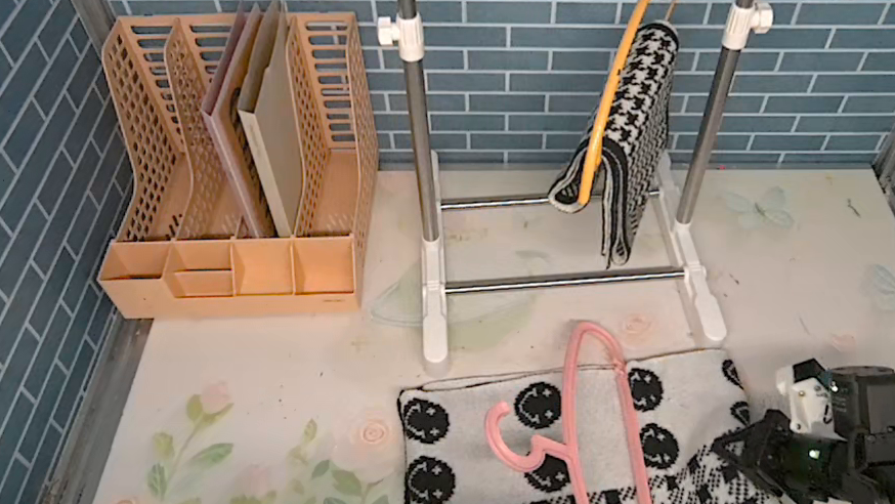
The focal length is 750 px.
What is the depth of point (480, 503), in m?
0.86
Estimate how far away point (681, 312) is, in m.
1.05
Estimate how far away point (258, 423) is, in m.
0.95
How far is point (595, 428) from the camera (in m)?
0.93
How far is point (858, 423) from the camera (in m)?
0.69
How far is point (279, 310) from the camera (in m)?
1.05
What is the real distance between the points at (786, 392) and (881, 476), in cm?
19.1
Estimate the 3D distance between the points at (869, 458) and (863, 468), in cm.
1.1
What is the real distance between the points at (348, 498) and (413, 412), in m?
0.12
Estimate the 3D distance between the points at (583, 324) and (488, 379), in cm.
15.3
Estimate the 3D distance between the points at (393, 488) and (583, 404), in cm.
25.2
